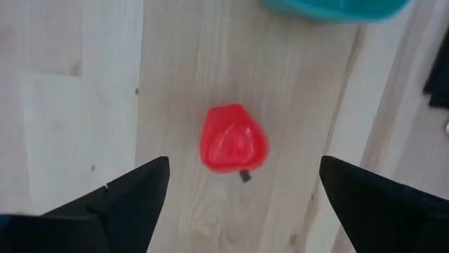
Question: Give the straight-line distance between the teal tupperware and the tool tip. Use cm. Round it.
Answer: Around 11 centimeters to the teal tupperware.

